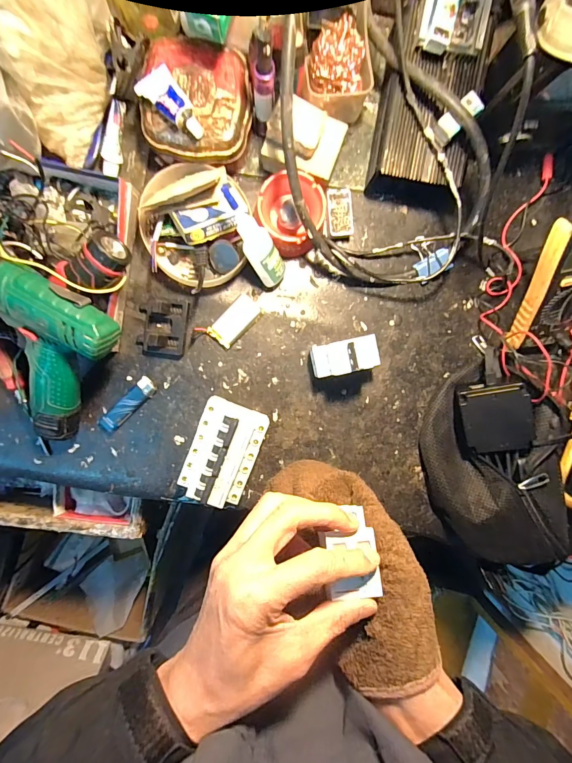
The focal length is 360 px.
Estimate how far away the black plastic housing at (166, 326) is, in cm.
44.1
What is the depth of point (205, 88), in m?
0.38
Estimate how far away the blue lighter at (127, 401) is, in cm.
45.2
